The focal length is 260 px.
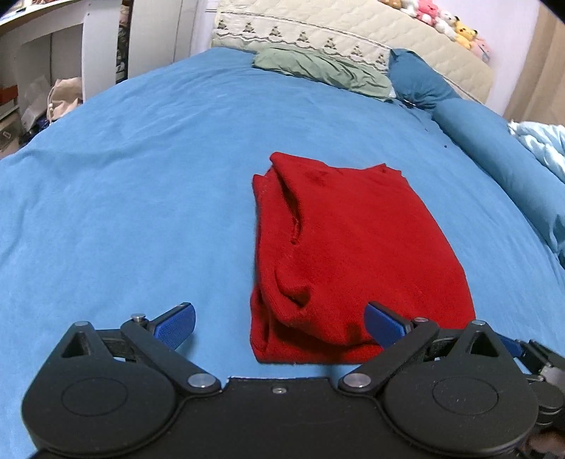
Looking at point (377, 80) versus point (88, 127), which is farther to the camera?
point (377, 80)

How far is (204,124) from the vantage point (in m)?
0.393

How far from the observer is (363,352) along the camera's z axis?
6.43 inches

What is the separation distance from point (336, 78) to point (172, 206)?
3.330 ft

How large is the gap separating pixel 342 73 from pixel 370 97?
161 millimetres

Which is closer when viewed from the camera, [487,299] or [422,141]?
[487,299]

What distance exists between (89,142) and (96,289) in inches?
9.76

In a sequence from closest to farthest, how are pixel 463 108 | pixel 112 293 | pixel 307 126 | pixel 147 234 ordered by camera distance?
pixel 112 293
pixel 147 234
pixel 307 126
pixel 463 108

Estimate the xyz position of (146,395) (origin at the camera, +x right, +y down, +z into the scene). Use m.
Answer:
(-0.033, 0.037, 0.050)

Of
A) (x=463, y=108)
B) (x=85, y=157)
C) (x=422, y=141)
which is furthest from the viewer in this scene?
(x=463, y=108)

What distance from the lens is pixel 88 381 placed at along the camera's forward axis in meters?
0.048

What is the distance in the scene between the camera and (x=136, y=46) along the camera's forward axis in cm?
67.3

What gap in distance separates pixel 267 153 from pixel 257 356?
28.8cm

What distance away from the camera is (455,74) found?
3.621 ft

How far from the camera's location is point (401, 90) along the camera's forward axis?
3.615ft

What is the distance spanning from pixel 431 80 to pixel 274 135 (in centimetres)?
126.3

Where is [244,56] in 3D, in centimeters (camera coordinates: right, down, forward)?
(-17.4, -89.1, 99.5)

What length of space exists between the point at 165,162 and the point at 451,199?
483 mm

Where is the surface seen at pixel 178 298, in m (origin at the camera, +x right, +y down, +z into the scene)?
(-0.076, 0.039, 0.179)

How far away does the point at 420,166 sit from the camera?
49.1cm

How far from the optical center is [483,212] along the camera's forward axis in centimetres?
42.7

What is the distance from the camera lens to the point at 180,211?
0.241m

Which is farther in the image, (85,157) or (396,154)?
(396,154)
